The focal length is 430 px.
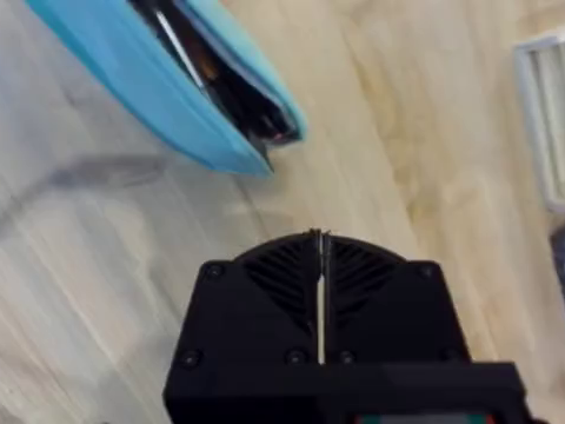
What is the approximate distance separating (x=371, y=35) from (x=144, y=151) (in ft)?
0.700

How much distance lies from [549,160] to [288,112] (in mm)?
322

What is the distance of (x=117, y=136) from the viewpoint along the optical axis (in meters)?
0.317

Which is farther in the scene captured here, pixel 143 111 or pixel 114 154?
pixel 114 154

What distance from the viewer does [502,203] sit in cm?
44.5

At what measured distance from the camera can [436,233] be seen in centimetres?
42.3

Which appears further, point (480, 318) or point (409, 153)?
point (480, 318)

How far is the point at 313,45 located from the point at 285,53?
0.086ft

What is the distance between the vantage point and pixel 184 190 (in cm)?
33.8

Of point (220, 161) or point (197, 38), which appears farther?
point (220, 161)

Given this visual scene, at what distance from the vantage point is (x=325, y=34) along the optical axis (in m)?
0.355

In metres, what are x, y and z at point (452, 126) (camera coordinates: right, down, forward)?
(0.167, -0.084, 0.410)

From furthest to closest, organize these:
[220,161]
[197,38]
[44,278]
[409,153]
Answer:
[409,153], [44,278], [220,161], [197,38]

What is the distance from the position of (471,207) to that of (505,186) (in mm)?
50

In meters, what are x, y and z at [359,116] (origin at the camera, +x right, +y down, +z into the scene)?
(0.068, -0.085, 0.376)

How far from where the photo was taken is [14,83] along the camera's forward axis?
0.959 feet

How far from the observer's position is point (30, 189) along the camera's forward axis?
305 millimetres

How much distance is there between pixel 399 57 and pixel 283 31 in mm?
111

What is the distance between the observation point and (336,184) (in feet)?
1.241

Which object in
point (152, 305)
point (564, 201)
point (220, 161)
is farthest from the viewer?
point (564, 201)

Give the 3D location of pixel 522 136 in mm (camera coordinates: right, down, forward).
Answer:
(256, -81, 440)

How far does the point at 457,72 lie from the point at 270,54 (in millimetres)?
188

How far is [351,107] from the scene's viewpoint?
0.372 meters
